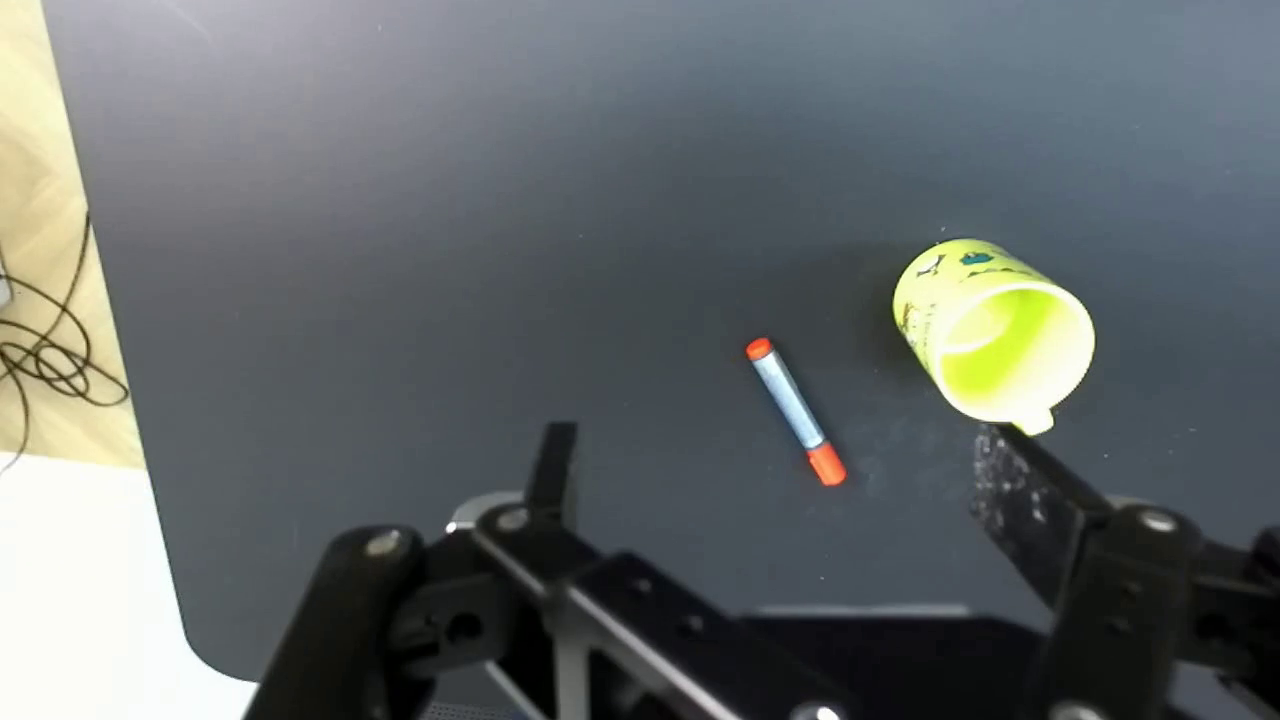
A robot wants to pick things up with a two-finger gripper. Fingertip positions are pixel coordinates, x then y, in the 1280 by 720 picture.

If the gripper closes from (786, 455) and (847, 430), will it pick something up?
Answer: Yes

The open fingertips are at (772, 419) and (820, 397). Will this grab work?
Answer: Yes

